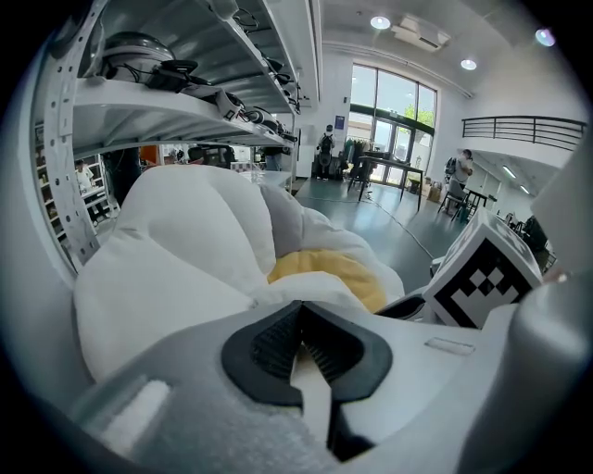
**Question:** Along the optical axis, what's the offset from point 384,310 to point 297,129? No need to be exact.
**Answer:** around 3.6m

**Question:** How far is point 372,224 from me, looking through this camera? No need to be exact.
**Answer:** around 1.4m

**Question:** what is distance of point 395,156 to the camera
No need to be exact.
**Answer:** around 1.9m

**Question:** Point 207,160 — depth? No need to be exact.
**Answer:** around 1.2m

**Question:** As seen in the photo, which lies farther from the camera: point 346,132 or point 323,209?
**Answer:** point 346,132

